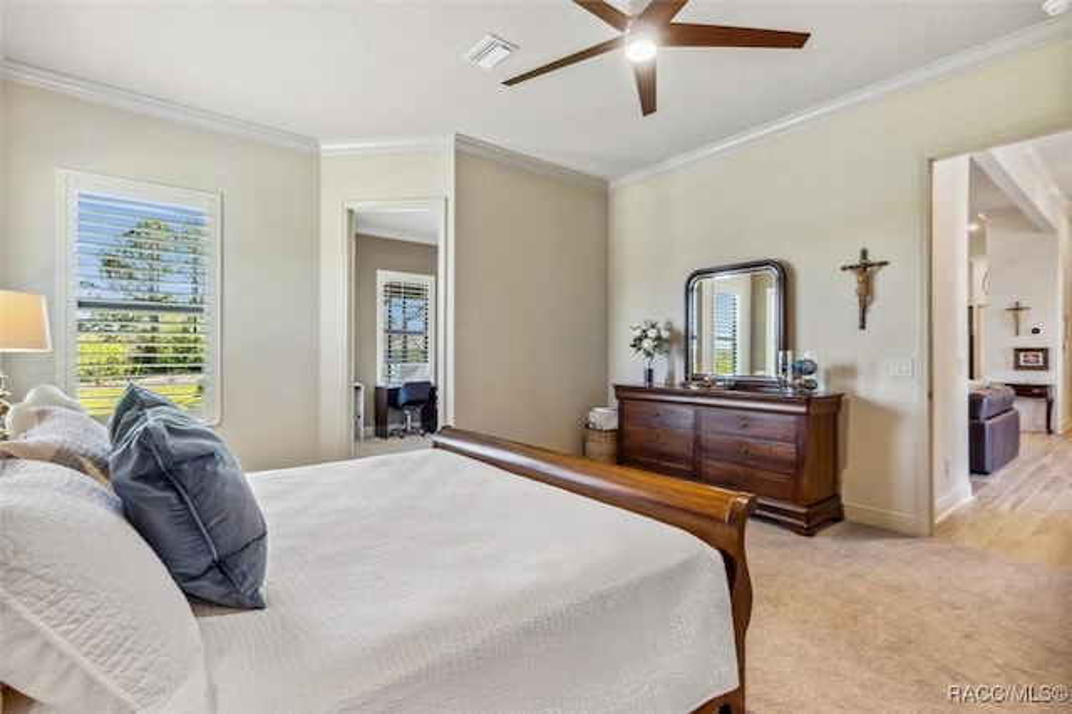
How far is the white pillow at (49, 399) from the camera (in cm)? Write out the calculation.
Edges: (5, 433), (81, 405)
True size ≈ 26.4 cm
Size in pixels = √((81 - 5)² + (433 - 405)²) = 81 px
Focal length ≈ 520 px
Distance = focal length · true size / size in pixels = 520 · 26.4 / 81 = 169.5 cm
